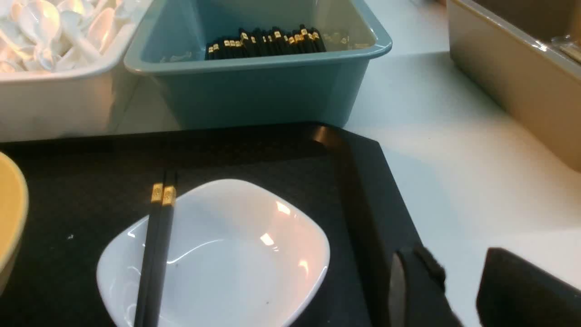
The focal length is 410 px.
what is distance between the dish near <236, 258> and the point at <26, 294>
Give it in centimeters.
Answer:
Roughly 13.7 cm.
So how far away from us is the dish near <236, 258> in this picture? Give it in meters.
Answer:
Roughly 0.280 m.
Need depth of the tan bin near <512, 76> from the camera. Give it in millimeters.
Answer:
Roughly 384 mm.
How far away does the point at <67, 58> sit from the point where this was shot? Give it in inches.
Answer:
Roughly 13.8 in.
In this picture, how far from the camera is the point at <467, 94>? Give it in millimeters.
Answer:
Roughly 454 mm.
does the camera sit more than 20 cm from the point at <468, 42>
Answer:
Yes.
